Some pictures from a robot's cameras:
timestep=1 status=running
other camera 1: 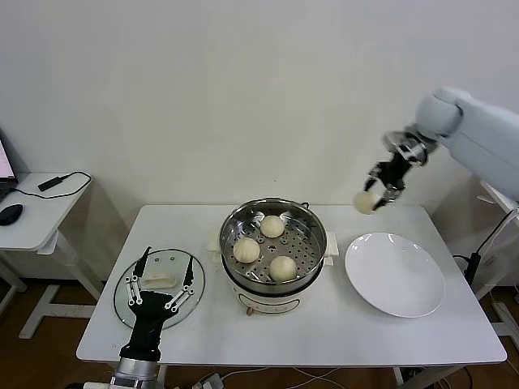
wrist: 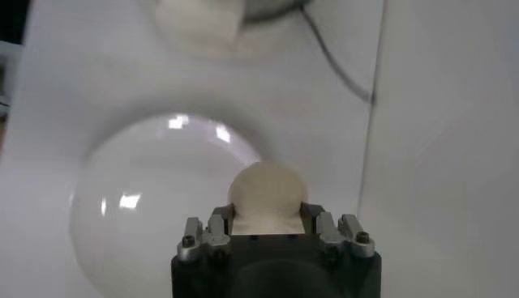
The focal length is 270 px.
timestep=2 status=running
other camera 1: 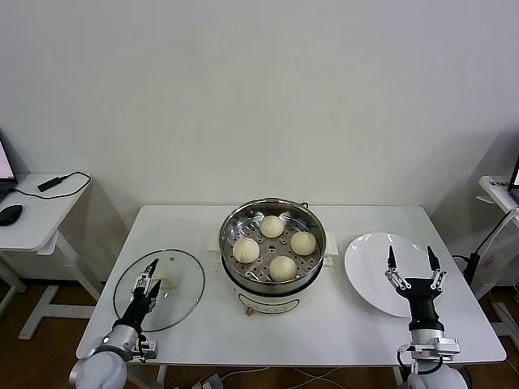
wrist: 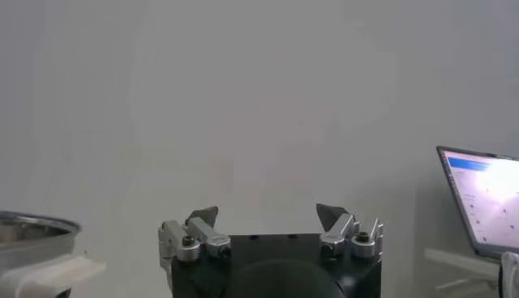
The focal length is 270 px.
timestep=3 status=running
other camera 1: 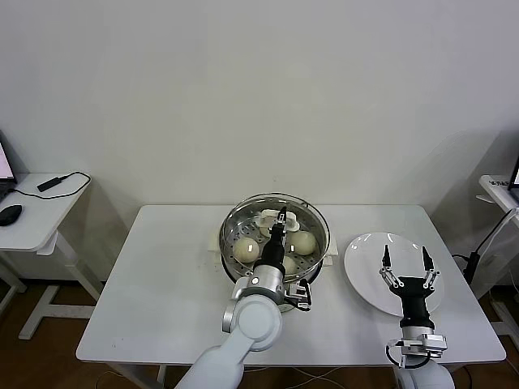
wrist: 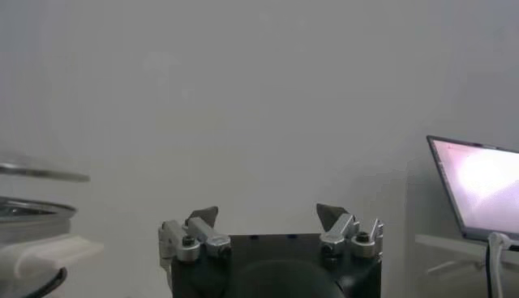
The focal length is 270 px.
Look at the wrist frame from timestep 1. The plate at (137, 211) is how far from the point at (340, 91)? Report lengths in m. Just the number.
0.418

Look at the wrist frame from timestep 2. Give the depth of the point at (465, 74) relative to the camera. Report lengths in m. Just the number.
0.743

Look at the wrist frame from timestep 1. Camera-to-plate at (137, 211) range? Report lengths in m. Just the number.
0.423

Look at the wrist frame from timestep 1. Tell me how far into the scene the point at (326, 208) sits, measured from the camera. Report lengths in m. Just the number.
0.497

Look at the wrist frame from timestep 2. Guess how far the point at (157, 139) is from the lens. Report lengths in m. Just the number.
0.584

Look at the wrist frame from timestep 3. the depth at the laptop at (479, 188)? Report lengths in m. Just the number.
0.617

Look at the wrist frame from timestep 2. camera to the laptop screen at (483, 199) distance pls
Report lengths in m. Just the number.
0.594

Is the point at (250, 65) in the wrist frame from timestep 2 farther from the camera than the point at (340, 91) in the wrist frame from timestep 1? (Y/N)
Y

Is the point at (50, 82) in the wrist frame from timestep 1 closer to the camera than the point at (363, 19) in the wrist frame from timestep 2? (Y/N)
Y

